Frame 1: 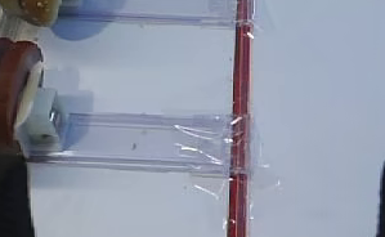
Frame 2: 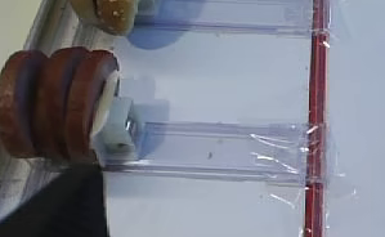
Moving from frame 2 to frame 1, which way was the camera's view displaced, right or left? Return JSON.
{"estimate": "right"}
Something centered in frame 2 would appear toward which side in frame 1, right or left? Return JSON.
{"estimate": "left"}
